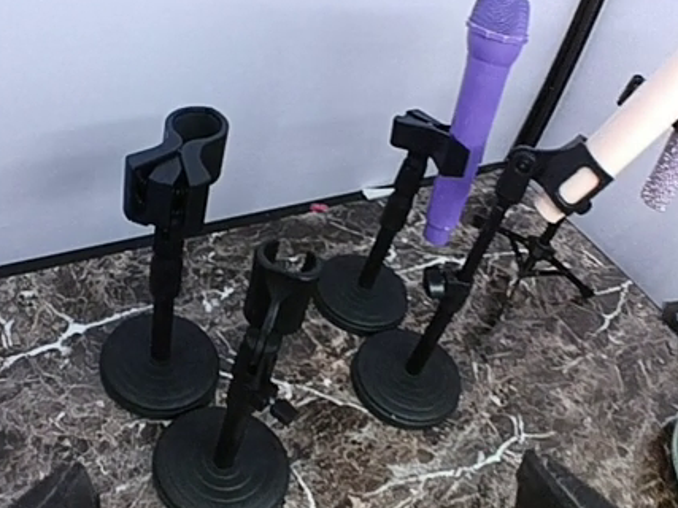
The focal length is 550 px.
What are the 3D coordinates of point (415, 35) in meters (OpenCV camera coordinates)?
(0.096, -0.263, 0.624)

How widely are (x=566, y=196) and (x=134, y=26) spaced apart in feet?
1.24

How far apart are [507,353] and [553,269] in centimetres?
20.7

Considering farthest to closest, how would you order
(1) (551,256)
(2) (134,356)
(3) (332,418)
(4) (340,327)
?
(1) (551,256) > (4) (340,327) > (3) (332,418) > (2) (134,356)

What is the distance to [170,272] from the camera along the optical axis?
1.228 feet

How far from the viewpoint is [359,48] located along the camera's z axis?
589 millimetres

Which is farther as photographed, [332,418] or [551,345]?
[551,345]

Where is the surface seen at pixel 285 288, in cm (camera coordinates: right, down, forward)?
(-2.9, 1.9, 29.6)

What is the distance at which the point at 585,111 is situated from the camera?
86.2 centimetres

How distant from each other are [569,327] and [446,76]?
372 millimetres

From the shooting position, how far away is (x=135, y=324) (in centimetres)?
47.8

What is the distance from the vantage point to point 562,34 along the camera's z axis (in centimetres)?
80.3

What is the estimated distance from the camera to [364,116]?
0.67 metres

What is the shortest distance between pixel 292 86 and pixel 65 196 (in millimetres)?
270

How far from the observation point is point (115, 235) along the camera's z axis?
57.5cm

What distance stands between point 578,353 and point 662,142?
1.263 ft

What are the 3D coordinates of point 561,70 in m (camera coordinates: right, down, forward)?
(0.386, -0.305, 0.846)

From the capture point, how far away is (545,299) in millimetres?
692

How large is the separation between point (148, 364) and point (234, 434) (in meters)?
0.13

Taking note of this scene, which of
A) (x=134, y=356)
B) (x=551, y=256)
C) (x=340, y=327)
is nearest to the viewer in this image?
(x=134, y=356)

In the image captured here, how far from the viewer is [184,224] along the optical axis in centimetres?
33.0

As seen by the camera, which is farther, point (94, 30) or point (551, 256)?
point (551, 256)

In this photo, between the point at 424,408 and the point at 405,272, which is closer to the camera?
the point at 424,408
